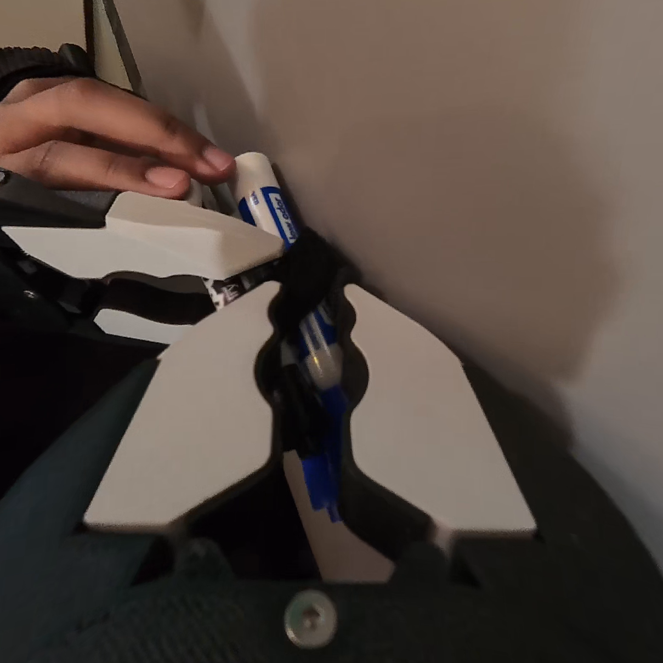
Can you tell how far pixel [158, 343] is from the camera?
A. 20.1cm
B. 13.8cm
A. 20.1cm
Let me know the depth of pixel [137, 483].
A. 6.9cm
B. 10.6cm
A. 6.9cm
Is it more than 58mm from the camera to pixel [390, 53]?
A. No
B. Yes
B. Yes
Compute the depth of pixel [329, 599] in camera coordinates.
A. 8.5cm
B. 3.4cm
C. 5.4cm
C. 5.4cm
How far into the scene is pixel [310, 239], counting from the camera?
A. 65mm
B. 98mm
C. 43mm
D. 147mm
D. 147mm
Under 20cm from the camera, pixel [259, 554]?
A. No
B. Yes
A. No
